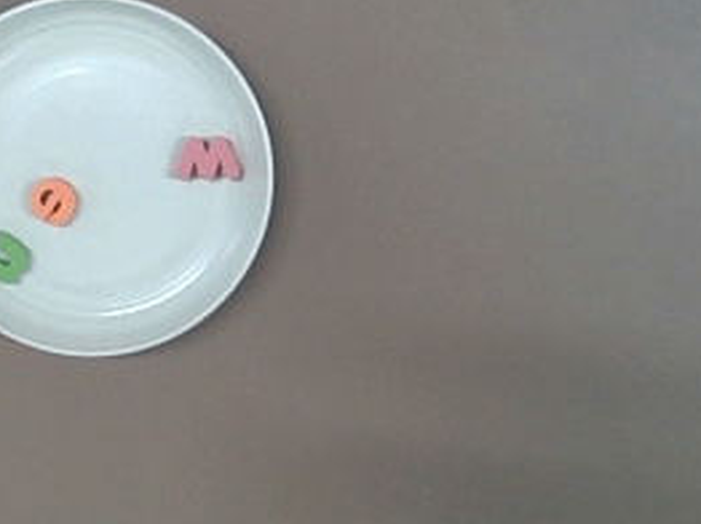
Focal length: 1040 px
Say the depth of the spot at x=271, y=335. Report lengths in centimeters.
60.2 cm.
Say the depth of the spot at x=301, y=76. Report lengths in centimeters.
57.4 cm.
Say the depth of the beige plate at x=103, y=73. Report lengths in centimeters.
55.1 cm.
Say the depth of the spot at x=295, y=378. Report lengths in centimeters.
60.9 cm.
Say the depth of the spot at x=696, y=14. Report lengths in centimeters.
59.7 cm.
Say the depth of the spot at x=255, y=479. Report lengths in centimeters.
61.9 cm.
